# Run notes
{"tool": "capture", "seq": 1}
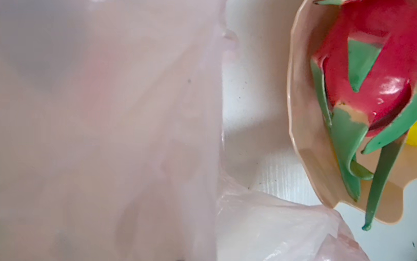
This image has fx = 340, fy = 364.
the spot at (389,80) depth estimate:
28.8 cm
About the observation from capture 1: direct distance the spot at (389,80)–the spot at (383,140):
5.1 cm
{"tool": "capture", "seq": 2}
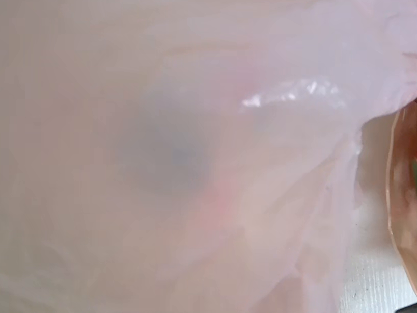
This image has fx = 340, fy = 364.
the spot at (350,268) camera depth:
28.4 cm
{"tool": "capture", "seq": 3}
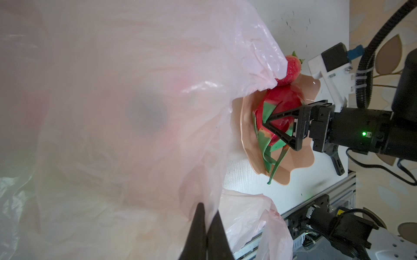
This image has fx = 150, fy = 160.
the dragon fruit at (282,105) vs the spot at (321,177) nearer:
The dragon fruit at (282,105)
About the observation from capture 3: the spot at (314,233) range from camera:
45.4 cm
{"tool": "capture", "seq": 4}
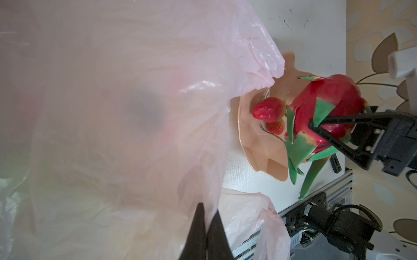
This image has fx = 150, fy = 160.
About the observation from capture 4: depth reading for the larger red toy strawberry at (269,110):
29.4 cm
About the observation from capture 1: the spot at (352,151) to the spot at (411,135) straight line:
10.0 cm
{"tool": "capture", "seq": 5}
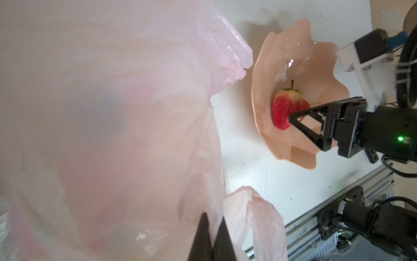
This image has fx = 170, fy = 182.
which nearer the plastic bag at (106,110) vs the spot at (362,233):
The plastic bag at (106,110)
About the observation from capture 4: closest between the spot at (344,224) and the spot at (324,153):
The spot at (324,153)
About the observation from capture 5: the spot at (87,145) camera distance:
22.7 cm
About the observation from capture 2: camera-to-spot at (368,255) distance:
28.7 cm
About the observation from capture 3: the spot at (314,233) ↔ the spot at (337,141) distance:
38.5 cm
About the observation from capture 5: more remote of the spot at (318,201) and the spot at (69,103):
The spot at (318,201)
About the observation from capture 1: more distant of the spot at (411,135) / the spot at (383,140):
The spot at (411,135)
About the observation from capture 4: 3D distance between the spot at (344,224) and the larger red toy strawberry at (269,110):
35.8 cm
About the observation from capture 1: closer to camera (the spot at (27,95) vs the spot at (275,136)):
The spot at (27,95)
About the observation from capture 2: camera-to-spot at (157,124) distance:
26.4 cm
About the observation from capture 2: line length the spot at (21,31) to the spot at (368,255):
29.9 cm
